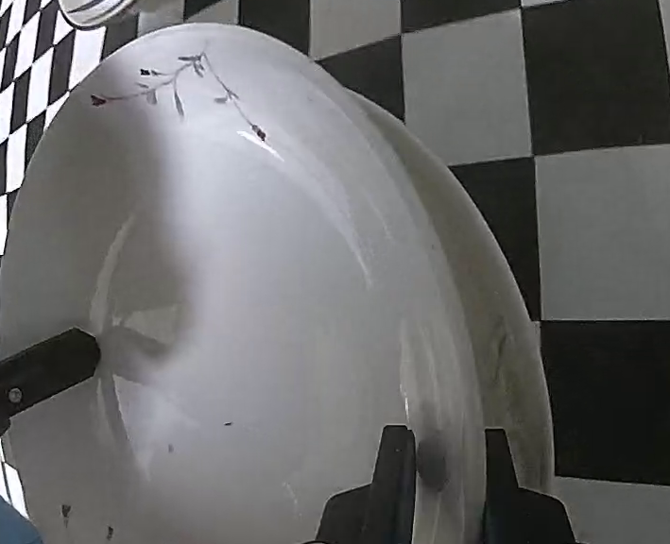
- How far away does the spot at pixel x=14, y=276 sit from the point where this was shot, in centimetres? Format: JSON
- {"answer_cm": 19.5}
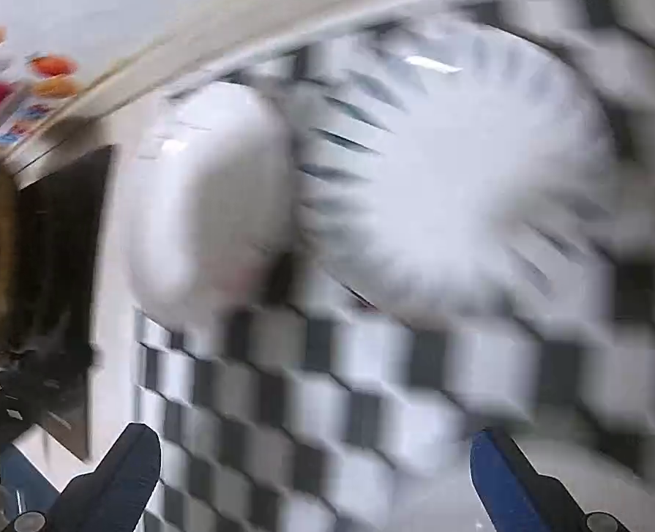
- How far away does the spot at pixel x=270, y=504 sit from the point where this was shot, in centimetres? Format: JSON
- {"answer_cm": 29.5}
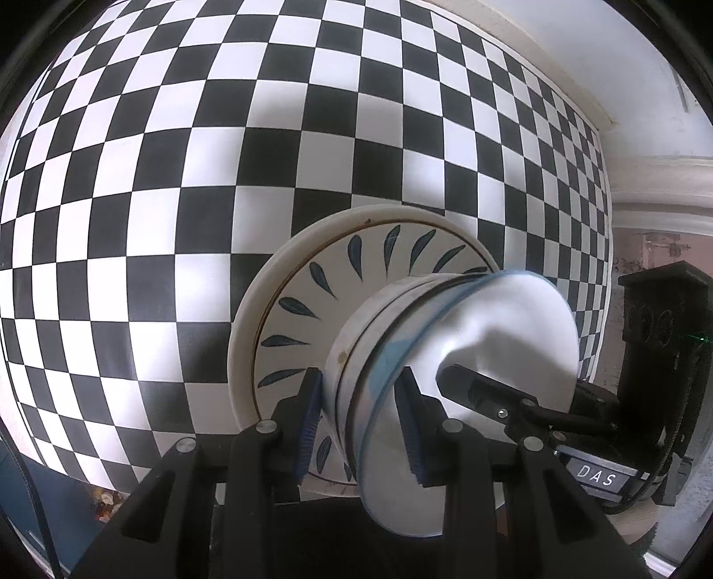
- How far away does the spot at pixel x=162, y=361 sit from the point where this was shot, in centimetres? Format: JSON
- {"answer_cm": 14.5}
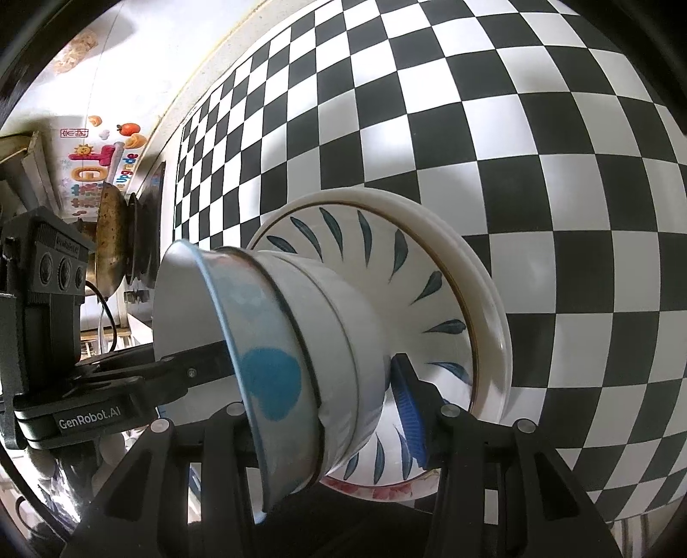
- How far away does the spot at pixel x=459, y=321 sit from the point where this was shot, in centimetres? Format: JSON
- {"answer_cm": 10.5}
